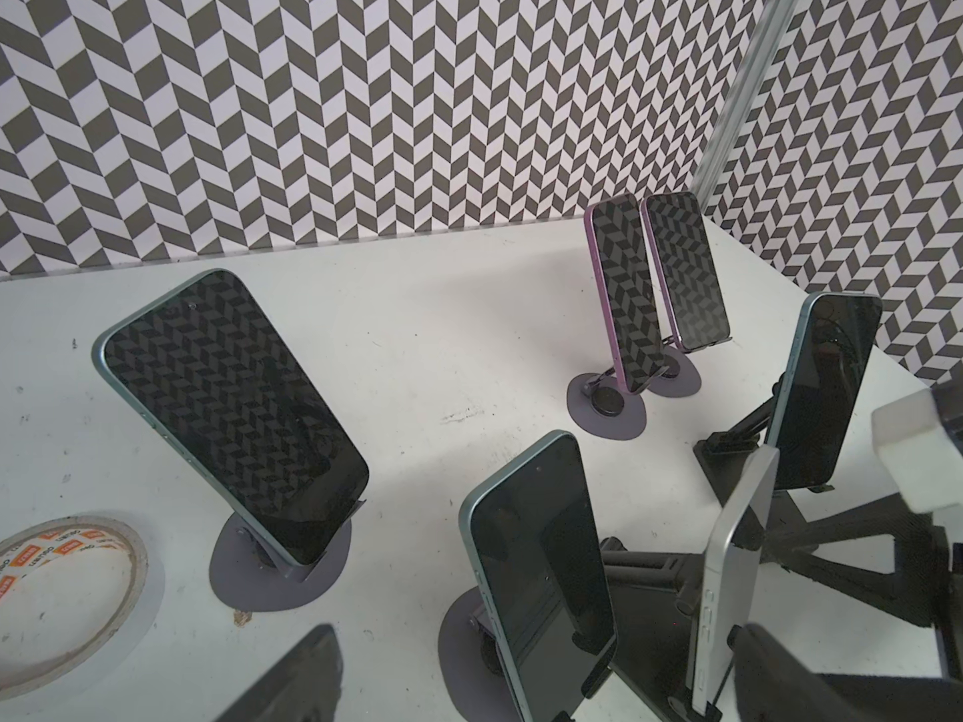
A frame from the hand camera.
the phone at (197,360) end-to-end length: 5.9 inches.
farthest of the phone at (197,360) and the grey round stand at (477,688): The grey round stand.
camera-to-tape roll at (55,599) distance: 10.2 inches.
